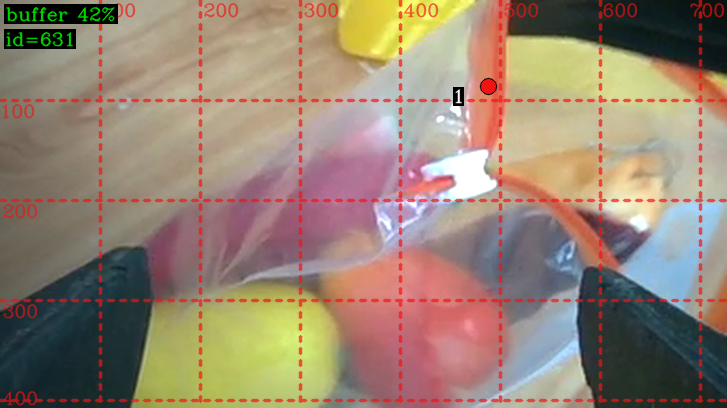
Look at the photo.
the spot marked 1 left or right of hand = right
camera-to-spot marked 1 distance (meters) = 0.197
